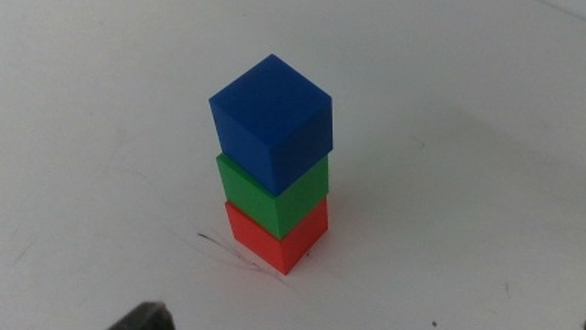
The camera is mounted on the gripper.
Question: How wide do my fingers need to spread to hold the blue cube at (x=272, y=108)?
A. 6.8 centimetres B. 2.2 centimetres C. 3.9 centimetres
Answer: A

Question: How far into the scene is the blue cube at (x=272, y=108), counting from the camera?
A. 383.2 centimetres B. 176.5 centimetres C. 37.5 centimetres D. 81.3 centimetres
Answer: C

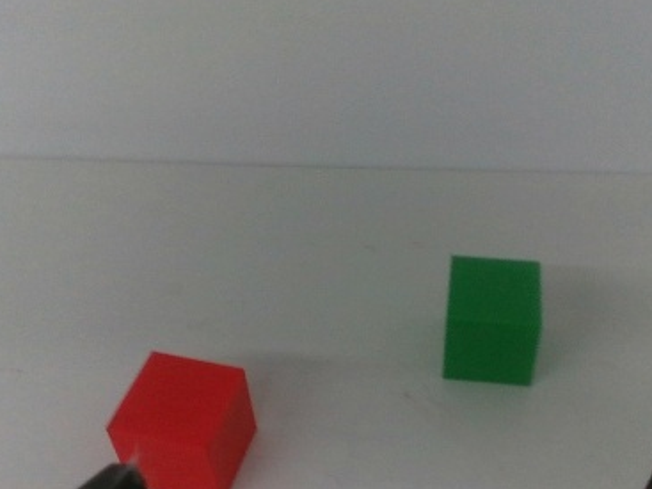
Question: How wide do my fingers need to spread to hold the green cube at (x=492, y=328)?
A. 4.8 centimetres B. 10.1 centimetres
Answer: A

Question: How far into the scene is the red cube at (x=182, y=427), counting from the camera?
A. 38.5 centimetres B. 25.5 centimetres
Answer: A

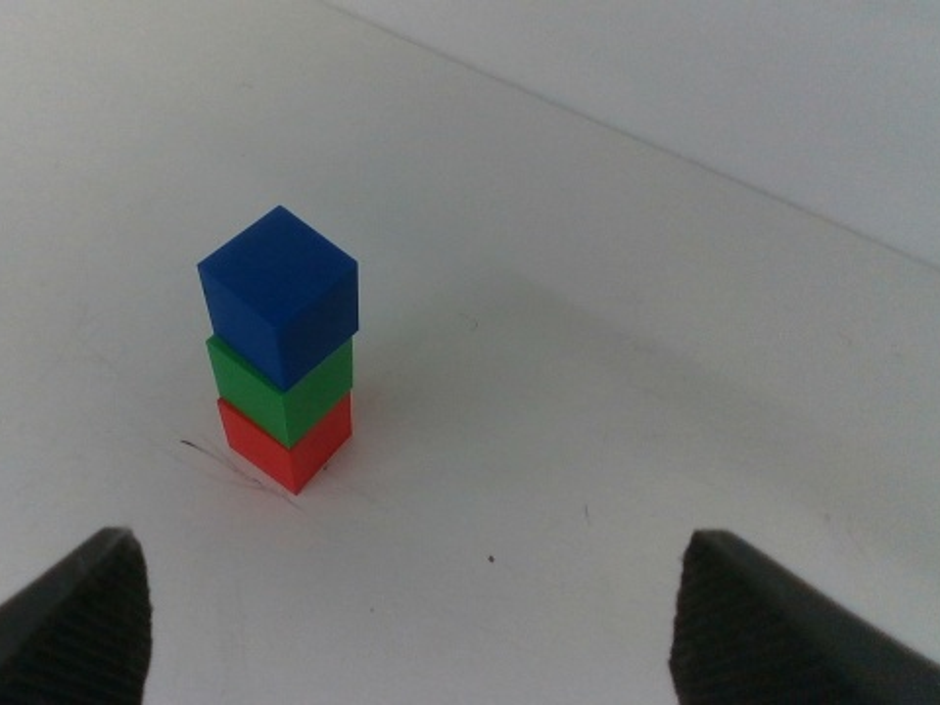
Question: How far into the scene is the blue cube at (x=277, y=275), counting from the camera?
A. 37.8 centimetres B. 69.3 centimetres
Answer: A

